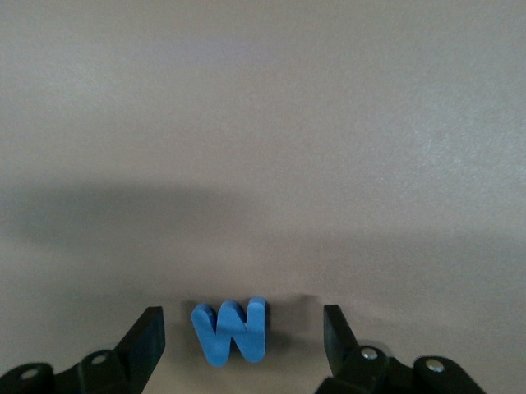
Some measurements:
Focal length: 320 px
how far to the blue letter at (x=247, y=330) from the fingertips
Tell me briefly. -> The blue letter at (x=247, y=330) sits 0.9 centimeters from the gripper's fingertips.
